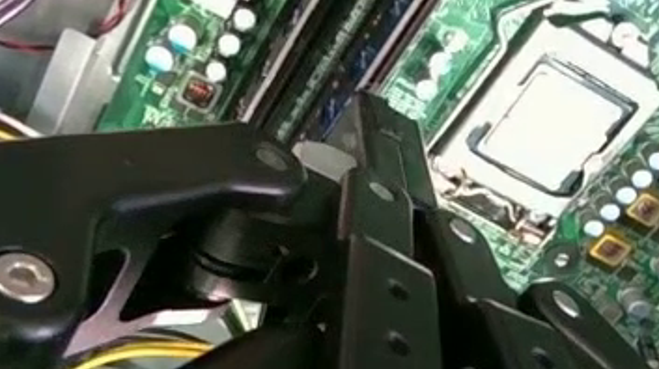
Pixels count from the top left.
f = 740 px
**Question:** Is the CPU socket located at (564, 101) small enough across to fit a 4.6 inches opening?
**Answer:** Yes

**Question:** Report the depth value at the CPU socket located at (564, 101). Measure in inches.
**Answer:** 8.5

